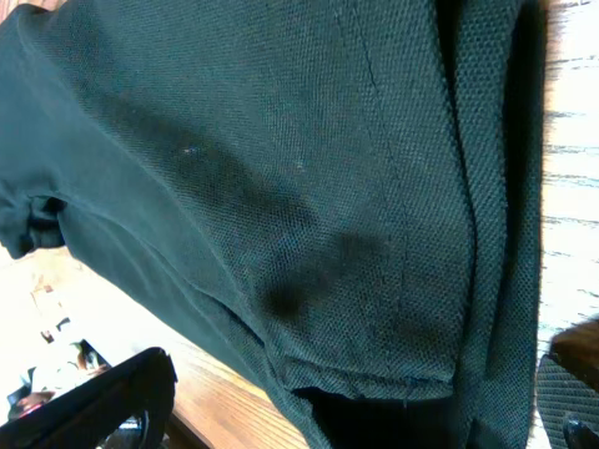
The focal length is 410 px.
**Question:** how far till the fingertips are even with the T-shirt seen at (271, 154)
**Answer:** 4.0 cm

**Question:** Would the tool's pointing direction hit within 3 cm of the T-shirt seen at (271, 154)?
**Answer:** no

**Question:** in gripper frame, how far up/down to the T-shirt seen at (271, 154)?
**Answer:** up: 4.1 cm

